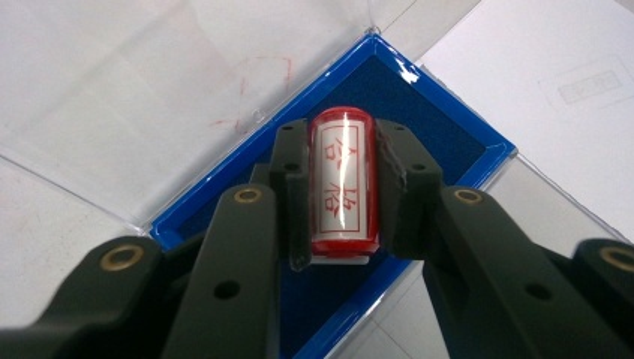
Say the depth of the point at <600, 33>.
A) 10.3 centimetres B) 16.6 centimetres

B

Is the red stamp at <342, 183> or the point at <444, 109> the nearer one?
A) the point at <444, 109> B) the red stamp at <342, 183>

B

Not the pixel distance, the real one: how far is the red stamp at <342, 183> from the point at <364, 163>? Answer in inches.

0.4 inches

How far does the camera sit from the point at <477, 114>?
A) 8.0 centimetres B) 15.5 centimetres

B

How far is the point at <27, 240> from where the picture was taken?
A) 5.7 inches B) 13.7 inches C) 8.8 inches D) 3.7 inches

A

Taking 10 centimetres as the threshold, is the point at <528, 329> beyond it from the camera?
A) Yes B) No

B

